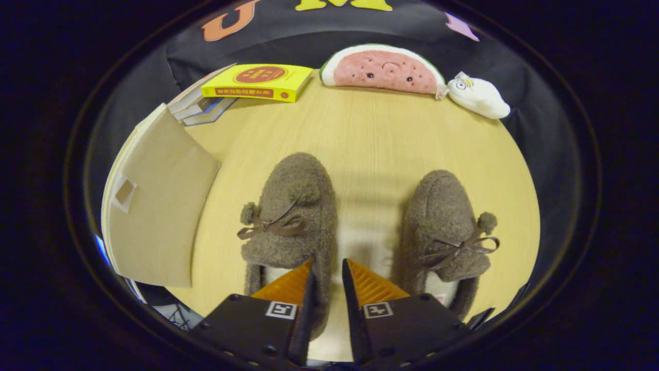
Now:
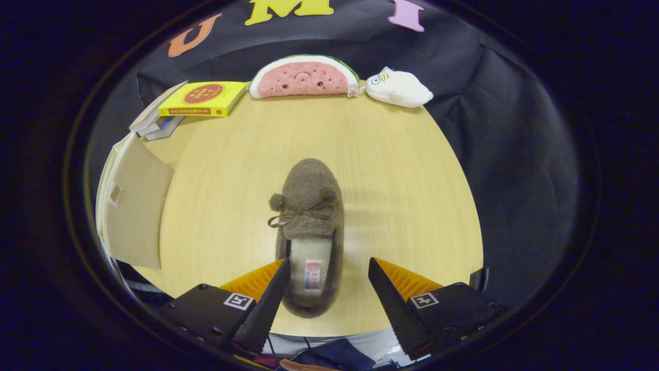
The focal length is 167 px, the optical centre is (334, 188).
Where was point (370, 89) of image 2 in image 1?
[456, 93]
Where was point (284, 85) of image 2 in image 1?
[369, 74]
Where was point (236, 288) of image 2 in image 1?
on the gripper
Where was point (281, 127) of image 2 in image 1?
[377, 122]
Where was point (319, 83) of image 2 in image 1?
[408, 78]
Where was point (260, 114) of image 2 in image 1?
[342, 103]
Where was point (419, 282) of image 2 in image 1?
on the gripper
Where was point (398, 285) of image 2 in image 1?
on the gripper
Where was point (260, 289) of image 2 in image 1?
on the gripper
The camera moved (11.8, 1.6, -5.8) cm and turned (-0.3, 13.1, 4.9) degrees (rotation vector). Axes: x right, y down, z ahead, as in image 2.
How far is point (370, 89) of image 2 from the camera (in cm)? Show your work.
In image 1: (456, 93)
Lens distortion: too large to triangulate
Depth ≈ 39.2 cm
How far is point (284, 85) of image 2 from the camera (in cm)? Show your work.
In image 1: (369, 74)
Lens distortion: too large to triangulate
Depth ≈ 33.5 cm
